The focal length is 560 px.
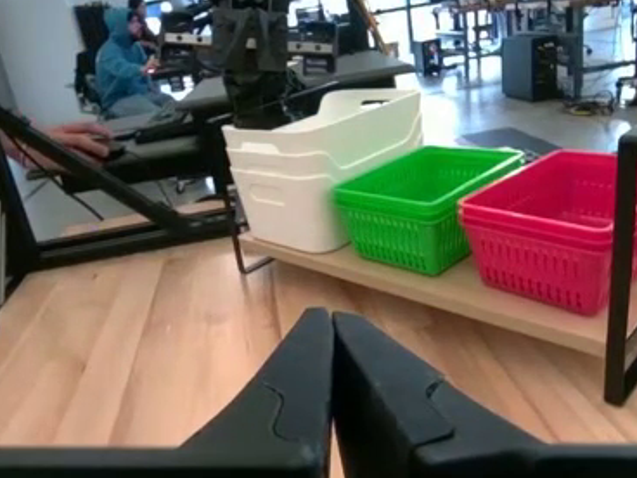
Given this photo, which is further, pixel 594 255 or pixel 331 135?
pixel 331 135

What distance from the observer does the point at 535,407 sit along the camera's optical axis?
383 millimetres

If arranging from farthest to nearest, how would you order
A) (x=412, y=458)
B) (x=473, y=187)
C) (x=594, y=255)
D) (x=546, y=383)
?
(x=473, y=187), (x=546, y=383), (x=594, y=255), (x=412, y=458)

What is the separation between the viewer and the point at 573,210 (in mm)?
518

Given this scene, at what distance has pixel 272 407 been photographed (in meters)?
0.07

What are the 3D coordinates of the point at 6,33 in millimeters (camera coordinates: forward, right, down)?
(4560, -2664, -1750)

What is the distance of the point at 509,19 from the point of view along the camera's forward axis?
4.91 metres

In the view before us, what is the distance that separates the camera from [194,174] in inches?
43.15

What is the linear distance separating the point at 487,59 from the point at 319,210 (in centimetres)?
534.1

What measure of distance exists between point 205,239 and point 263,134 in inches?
11.92

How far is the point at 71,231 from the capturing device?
2.834 feet

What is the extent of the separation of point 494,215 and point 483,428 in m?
0.37

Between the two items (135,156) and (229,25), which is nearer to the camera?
(229,25)

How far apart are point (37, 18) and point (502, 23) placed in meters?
4.03

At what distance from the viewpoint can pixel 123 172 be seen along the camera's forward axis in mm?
1064

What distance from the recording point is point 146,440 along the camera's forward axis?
0.40 m

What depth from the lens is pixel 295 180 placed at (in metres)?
0.51

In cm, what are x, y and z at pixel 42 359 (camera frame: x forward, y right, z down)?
(53.3, -27.2, 11.8)

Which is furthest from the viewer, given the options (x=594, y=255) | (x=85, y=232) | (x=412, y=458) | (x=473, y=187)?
(x=85, y=232)

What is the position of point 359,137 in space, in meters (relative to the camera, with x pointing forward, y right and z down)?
(0.536, 0.038, -0.096)

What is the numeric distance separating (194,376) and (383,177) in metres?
0.26

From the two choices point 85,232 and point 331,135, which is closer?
point 331,135

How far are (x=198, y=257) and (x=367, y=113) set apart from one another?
30.4 cm
